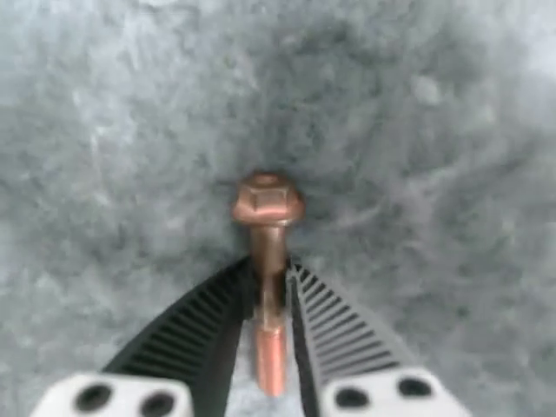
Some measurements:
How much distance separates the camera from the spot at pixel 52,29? Around 9.9 centimetres
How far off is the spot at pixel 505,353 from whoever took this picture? Around 11.9 centimetres
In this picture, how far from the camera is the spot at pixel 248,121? Around 10.3 centimetres
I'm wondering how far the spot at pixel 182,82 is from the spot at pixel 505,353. Around 12.2 centimetres
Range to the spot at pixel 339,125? Around 10.1 centimetres
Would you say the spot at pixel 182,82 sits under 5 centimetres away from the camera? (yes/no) No
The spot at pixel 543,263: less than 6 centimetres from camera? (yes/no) No
